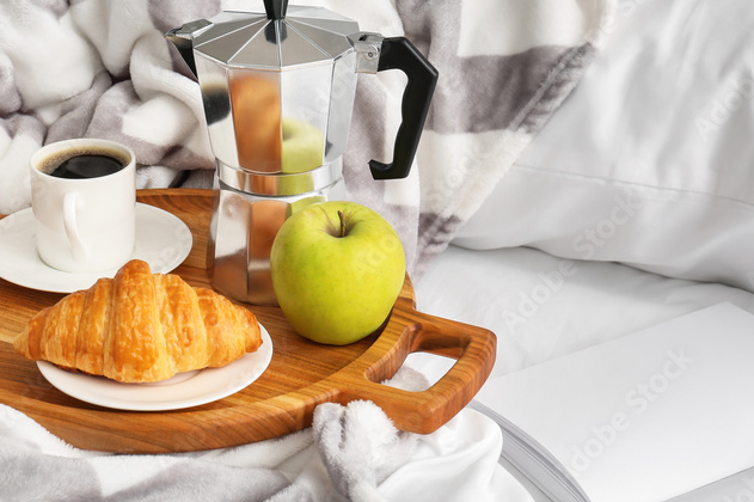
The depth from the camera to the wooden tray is 77 centimetres.
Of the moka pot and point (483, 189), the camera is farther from point (483, 189).
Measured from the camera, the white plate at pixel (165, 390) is 78 centimetres away.
